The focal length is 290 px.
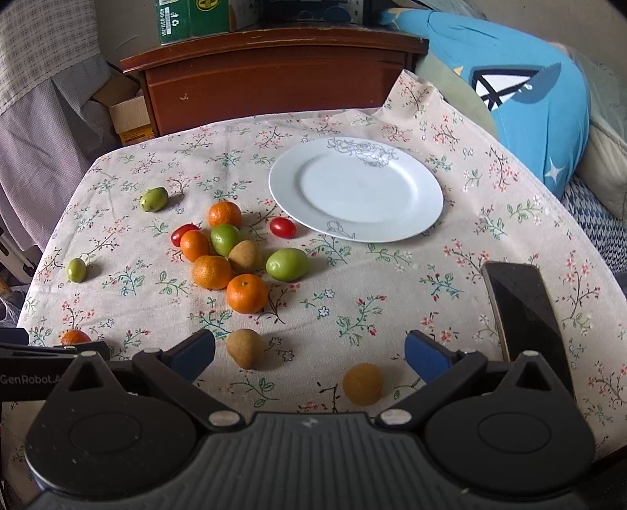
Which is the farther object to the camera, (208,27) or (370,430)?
(208,27)

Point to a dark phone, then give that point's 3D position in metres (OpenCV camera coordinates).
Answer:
[525,314], at (0.199, 0.047, 0.212)

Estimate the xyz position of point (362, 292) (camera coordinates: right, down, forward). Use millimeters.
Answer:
(45, 25, 244)

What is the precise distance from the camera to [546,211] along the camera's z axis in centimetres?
22.3

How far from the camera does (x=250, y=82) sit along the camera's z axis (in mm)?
392

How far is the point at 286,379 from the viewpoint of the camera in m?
0.194

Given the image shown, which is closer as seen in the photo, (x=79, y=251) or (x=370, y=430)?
(x=370, y=430)

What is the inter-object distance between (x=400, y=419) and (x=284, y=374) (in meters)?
0.153

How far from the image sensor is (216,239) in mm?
254

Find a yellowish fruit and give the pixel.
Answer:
[362,382]

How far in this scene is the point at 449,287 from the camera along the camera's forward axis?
0.244 metres

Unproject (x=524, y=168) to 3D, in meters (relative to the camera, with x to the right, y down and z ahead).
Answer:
(0.226, -0.099, 0.234)

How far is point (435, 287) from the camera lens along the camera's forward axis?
245mm

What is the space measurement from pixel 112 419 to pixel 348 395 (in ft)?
0.516

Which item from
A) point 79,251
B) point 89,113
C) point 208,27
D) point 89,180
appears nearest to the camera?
point 79,251

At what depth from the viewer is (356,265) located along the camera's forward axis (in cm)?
26.1

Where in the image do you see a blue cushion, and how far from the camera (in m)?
(529, 98), 0.197 m

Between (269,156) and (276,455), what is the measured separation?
38.3 cm

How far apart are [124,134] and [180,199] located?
386 millimetres

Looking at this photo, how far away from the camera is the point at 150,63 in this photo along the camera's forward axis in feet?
1.037

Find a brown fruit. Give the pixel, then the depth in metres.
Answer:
[245,347], 0.186 metres

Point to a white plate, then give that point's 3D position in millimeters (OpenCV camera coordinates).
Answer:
(423, 188), at (137, -90, 325)
